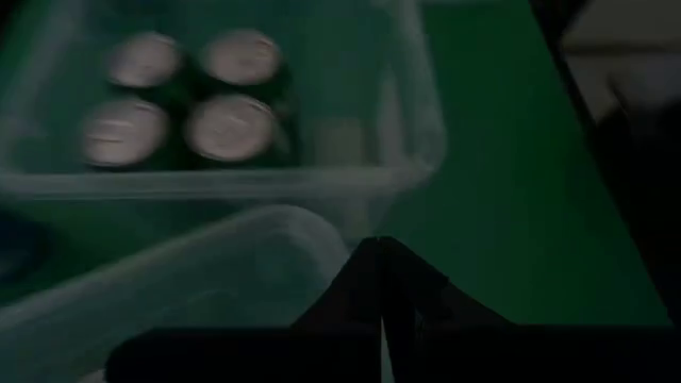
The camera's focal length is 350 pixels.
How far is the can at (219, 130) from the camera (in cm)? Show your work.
Real size ≈ 6.3 cm
Opposite edges: (185, 131), (281, 129)
Apparent size = √((281 - 185)² + (131 - 129)²) = 96 px
Depth = focal length · real size / apparent size = 350 · 6.3 / 96 = 23.0 cm
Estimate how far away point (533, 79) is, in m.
0.416
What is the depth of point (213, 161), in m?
0.216
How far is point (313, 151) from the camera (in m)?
0.360
